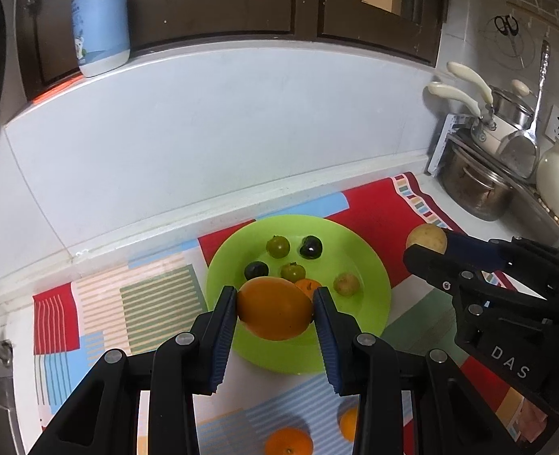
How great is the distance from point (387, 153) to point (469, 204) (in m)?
0.216

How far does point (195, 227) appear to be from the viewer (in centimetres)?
30.9

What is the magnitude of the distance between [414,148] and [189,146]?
452mm

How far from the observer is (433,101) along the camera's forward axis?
0.385m

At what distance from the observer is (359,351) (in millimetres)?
69

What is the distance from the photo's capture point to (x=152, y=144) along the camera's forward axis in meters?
0.226

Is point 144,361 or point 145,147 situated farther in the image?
point 145,147

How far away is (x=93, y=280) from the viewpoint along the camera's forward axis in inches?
10.14

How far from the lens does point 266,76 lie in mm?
235

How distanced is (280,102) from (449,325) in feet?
1.161

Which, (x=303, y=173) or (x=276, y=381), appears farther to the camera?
(x=303, y=173)

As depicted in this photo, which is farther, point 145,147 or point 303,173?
point 303,173

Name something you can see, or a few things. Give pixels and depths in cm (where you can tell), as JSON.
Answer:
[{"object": "green plate", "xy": [370, 283], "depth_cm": 28.1}, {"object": "small orange partly hidden", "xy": [307, 285]}, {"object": "rack", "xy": [525, 188]}]

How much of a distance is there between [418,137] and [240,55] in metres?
0.410

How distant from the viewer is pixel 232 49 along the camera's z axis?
0.198 metres

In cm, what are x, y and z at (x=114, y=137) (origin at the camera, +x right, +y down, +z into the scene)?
(-16.7, -9.2, 19.8)

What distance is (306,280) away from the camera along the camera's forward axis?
0.836 feet

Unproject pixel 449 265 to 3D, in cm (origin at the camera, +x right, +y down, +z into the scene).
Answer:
(8.9, 1.9, 10.5)
